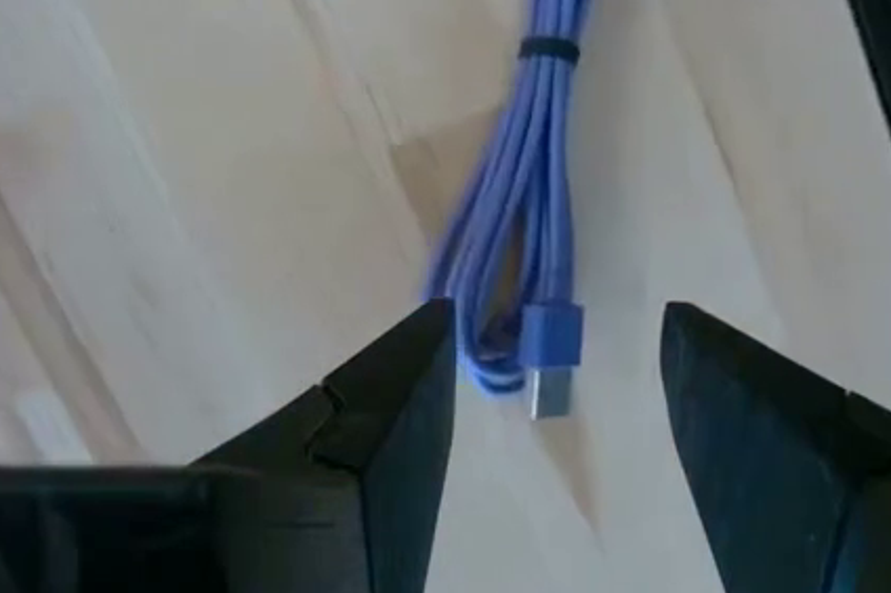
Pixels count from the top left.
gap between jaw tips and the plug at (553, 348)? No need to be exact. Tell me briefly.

Straight-line range from the fingertips to the plug at (553, 348): 6cm.

